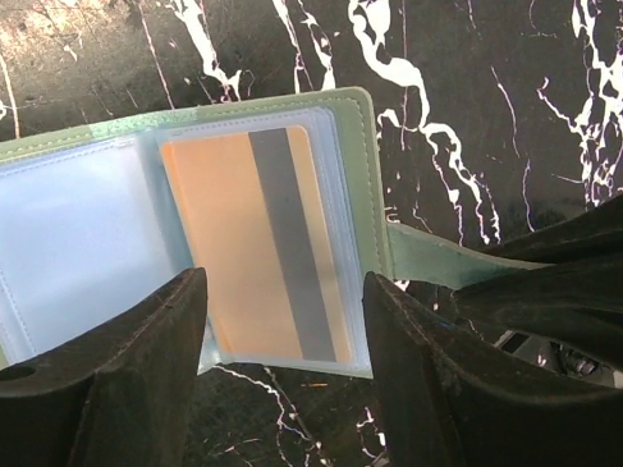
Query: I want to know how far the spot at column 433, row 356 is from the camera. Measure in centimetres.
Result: 8.5cm, roughly.
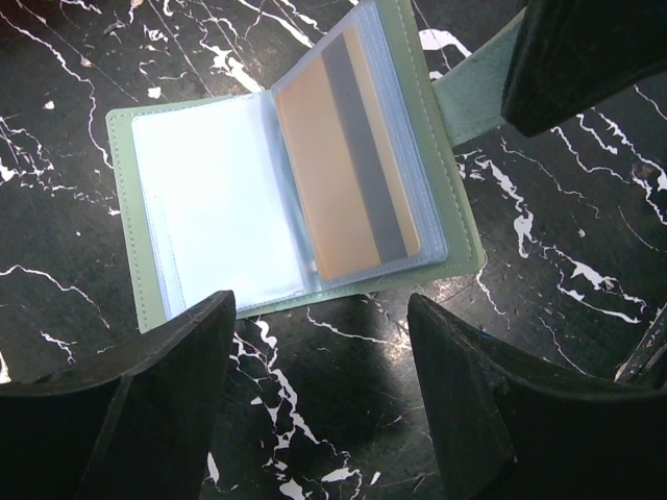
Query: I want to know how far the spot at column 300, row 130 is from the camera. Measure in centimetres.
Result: 17.2cm, roughly.
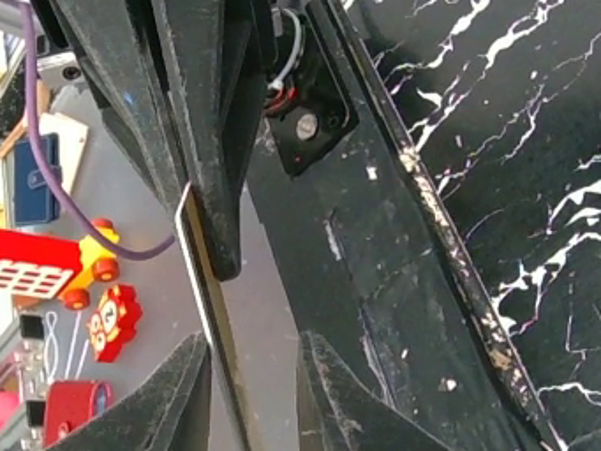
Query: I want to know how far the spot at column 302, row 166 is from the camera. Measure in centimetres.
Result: 50.7cm, roughly.
